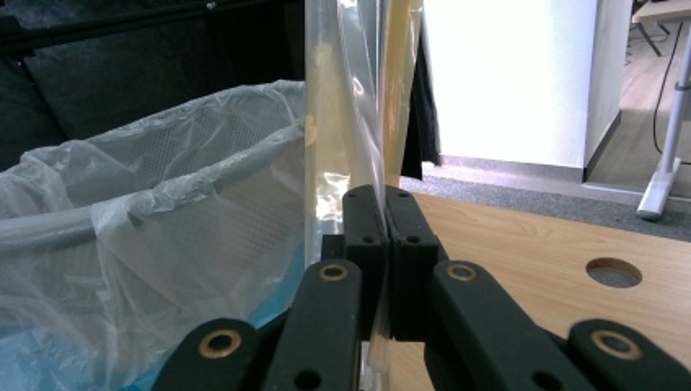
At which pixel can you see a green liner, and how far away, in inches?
Green liner not visible.
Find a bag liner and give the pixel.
<155, 237>
